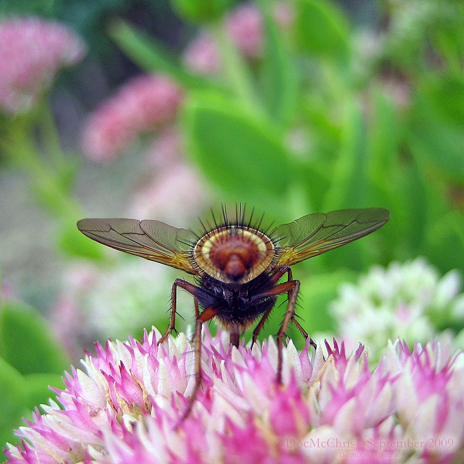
**Question:** Could you estimate how far the pink flower cluster at (130, 115) is from the camera?
**Answer:** Roughly 0.304 metres.

**Question:** depth from camera for the green leaf at (278, 74)
**Answer:** Roughly 0.251 metres.

